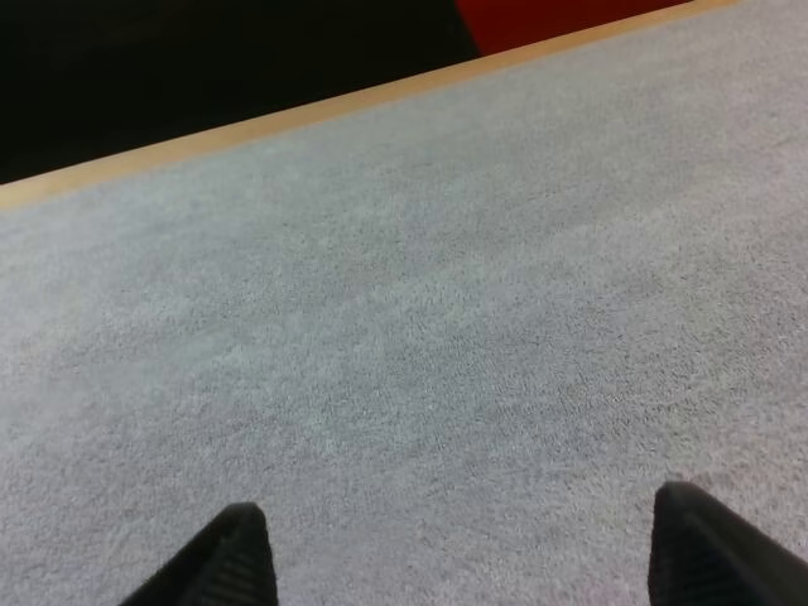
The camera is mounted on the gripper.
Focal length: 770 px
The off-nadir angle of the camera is 49°.
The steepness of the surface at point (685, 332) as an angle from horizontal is 0°.
